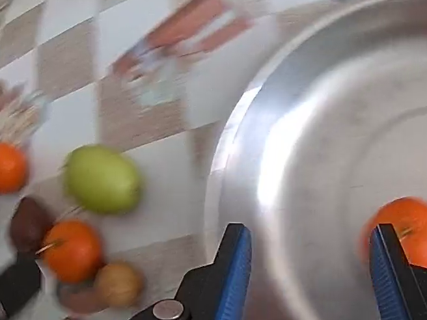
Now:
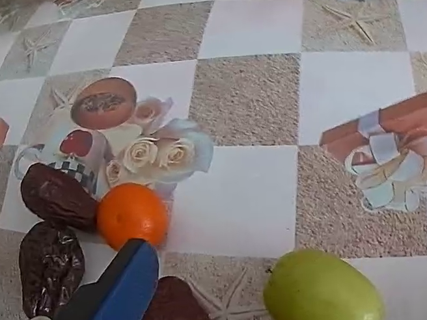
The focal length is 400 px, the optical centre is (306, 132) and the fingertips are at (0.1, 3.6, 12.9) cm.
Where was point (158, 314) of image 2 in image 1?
[16, 221]
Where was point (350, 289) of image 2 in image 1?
[103, 161]
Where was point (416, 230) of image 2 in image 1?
[176, 113]
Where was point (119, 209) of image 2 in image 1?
out of view
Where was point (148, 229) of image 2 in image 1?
[9, 168]
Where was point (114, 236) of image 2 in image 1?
out of view
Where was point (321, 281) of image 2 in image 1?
[85, 161]
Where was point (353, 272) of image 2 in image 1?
[118, 154]
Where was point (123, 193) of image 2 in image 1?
out of view
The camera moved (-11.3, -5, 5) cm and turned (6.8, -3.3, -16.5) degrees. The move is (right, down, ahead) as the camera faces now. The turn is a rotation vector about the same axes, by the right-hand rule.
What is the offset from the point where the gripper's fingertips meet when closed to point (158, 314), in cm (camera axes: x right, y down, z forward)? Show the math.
Same point in image 1: (16, 221)
Lens distortion: too large to triangulate
Estimated depth ≈ 14.4 cm
Right of the camera ≈ -6.1 cm
Down from the camera ≈ 7.5 cm
Offset = (right, down, depth) − fingertips = (-6.1, 7.5, 14.4) − (0.1, 3.6, 12.9) = (-6.2, 3.9, 1.5) cm
Would the fingertips close on that exact spot? no
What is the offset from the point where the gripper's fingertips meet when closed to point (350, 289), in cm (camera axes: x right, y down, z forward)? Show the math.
Same point in image 1: (103, 161)
Lens distortion: too large to triangulate
Estimated depth ≈ 13.9 cm
Right of the camera ≈ 1.6 cm
Down from the camera ≈ 5.8 cm
Offset = (right, down, depth) − fingertips = (1.6, 5.8, 13.9) − (0.1, 3.6, 12.9) = (1.5, 2.2, 1.0) cm
Would the fingertips close on that exact spot? no
